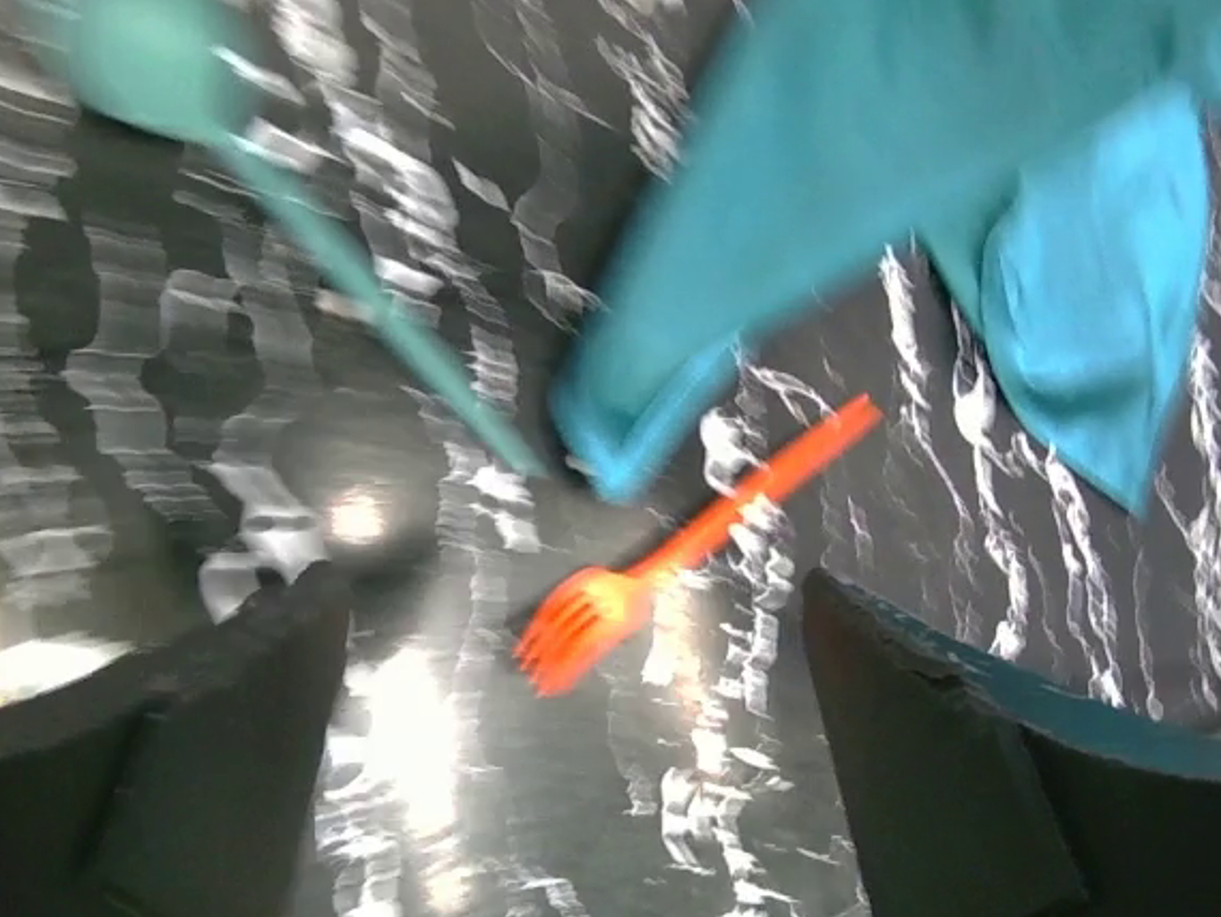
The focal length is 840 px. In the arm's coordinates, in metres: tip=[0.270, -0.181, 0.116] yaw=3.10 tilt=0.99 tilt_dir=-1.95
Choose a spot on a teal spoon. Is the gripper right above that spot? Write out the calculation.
Teal spoon: at (322, 241)
Going straight down, the gripper lands at: (413, 561)
Error right in the picture ≈ -0.029 m
Error up in the picture ≈ 0.092 m
Picture right, in the arm's axes = (cos(yaw), sin(yaw)) = (cos(3.10), sin(3.10)) = (-0.999, 0.042)
Picture up, in the arm's axes = (-sin(yaw), cos(yaw)) = (-0.042, -0.999)
Move = error right · picture right + error up · picture up = -0.029 · (-0.999, 0.042) + 0.092 · (-0.042, -0.999) = (0.025, -0.093) m
Target = tip + move = (0.270, -0.181) + (0.025, -0.093) = (0.295, -0.274) m
Length of the move = √(0.025² + (-0.093)²) = 0.096 m
Lined up (within 0.02 m)? 0.096 ≥ 0.02, so no
